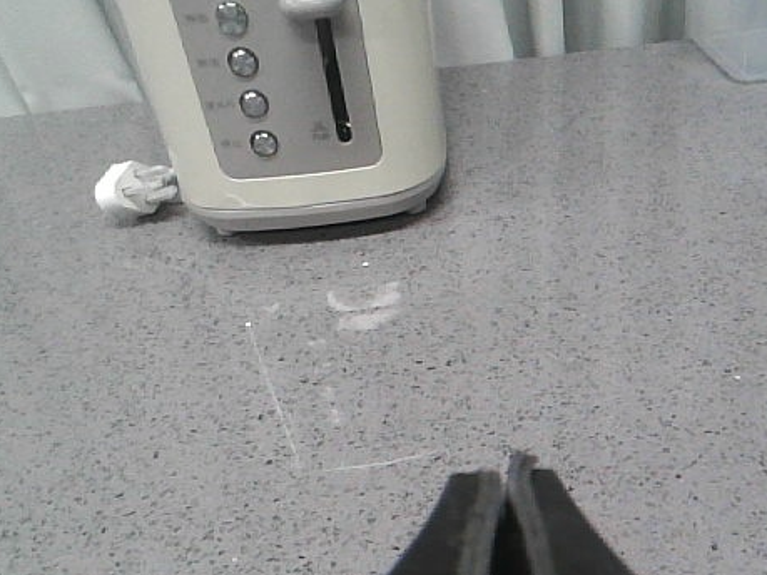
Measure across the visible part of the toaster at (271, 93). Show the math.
Physical span: about 14.4 cm
Edge pixels: (151, 103), (436, 81)
Span in the image = sqrt((436 - 151)^2 + (103 - 81)^2) = 286 px
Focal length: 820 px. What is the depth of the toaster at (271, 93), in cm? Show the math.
Distance from the camera = focal length * physical span / span in the image = 820 * 14.4 / 286 = 41.3 cm
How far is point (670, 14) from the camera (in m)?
0.682
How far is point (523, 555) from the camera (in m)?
0.096
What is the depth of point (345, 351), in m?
0.383
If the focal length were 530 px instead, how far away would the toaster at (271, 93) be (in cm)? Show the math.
Distance from the camera = focal length * physical span / span in the image = 530 * 14.4 / 286 = 26.7 cm
